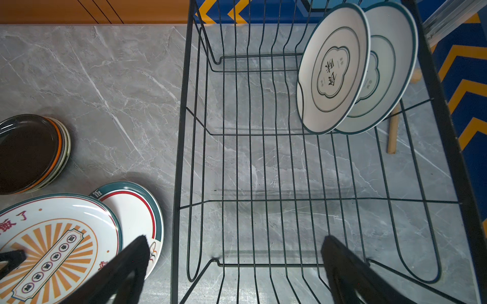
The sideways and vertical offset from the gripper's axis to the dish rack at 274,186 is 7.6 centimeters to the right and 12.6 centimeters down.
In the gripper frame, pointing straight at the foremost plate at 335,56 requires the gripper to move up.
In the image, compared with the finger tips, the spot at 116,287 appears lower.
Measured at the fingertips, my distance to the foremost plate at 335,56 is 29.5 centimeters.
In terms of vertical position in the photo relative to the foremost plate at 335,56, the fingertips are further down.
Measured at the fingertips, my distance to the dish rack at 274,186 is 25.1 centimeters.
